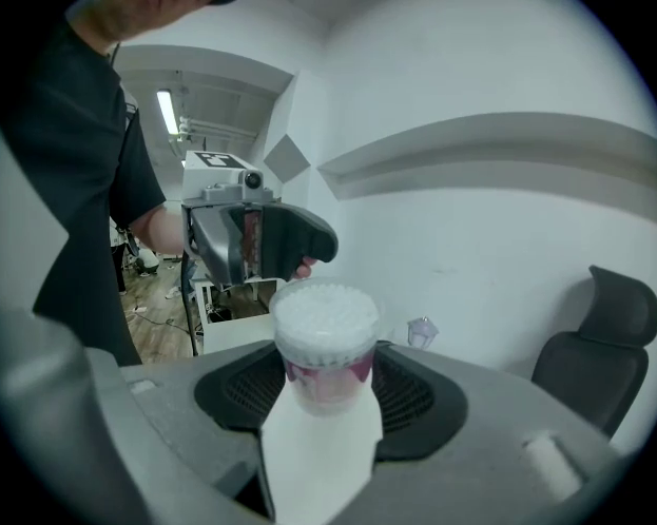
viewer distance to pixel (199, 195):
12.8 centimeters
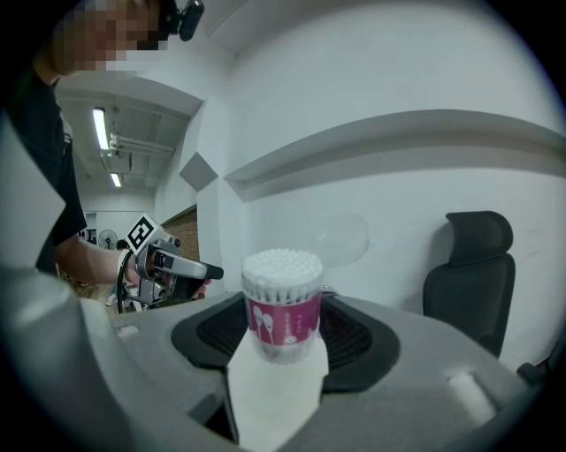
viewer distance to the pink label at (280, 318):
7.5 centimeters
